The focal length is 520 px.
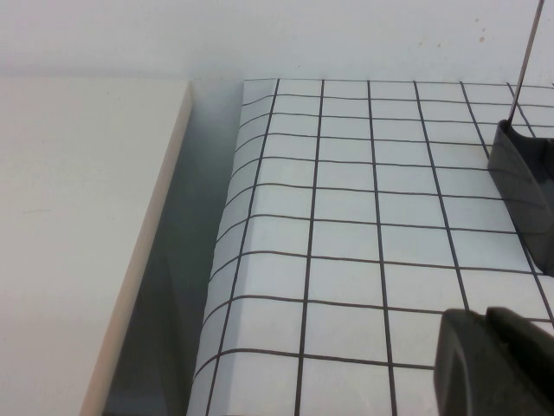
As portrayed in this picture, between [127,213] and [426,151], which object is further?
[426,151]

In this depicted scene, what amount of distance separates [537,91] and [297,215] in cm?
30.6

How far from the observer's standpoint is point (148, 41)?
1.757 ft

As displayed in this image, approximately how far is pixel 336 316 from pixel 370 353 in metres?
0.03

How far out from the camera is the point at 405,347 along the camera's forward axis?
0.938ft

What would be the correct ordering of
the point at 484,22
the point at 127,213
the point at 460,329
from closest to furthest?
the point at 460,329, the point at 127,213, the point at 484,22

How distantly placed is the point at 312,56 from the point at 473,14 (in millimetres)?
155

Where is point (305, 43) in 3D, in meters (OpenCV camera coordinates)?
(0.031, -0.170, 0.521)

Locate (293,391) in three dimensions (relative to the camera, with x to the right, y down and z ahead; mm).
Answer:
(10, 90, 266)

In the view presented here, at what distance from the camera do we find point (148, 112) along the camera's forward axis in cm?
50.9

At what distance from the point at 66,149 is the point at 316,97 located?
236mm

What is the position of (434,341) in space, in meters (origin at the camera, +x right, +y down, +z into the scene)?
(0.088, 0.069, 0.289)

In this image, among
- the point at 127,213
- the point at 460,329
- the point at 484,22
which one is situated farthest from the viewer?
the point at 484,22

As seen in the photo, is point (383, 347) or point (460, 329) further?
point (383, 347)

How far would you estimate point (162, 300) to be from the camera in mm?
695

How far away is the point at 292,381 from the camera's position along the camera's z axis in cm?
27.0

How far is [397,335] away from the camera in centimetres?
29.2

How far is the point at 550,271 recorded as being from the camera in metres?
0.33

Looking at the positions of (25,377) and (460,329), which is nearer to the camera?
(460,329)

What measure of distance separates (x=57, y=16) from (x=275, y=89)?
0.23 m

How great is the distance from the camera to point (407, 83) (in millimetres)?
531

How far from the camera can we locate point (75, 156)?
0.45 meters

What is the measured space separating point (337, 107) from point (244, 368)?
0.970ft
